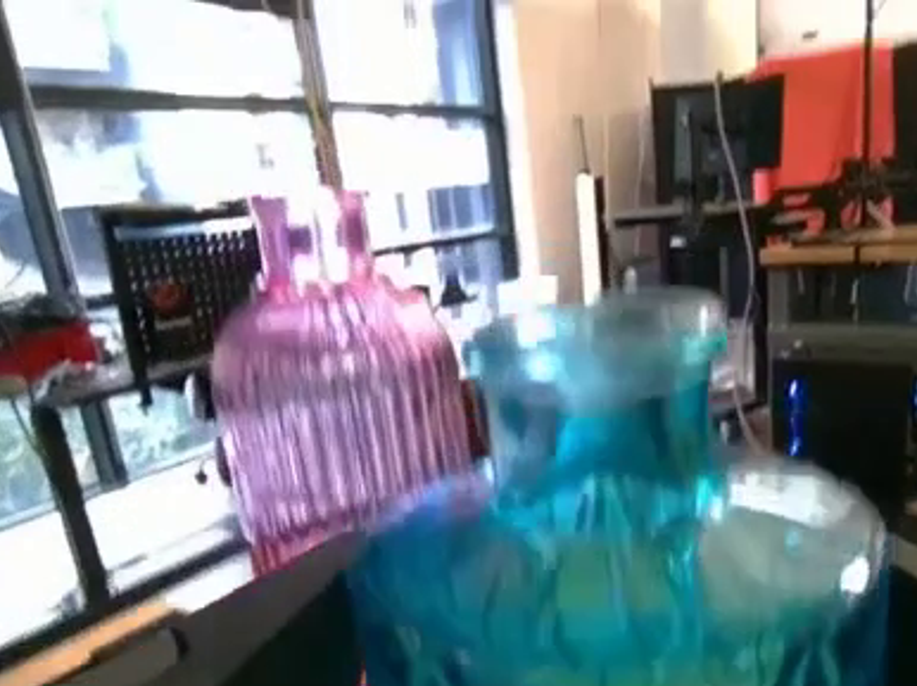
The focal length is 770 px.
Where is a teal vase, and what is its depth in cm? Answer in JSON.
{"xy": [614, 620], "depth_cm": 6.9}
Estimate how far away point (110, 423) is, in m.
3.155
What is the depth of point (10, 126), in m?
2.887
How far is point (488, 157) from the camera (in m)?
4.543
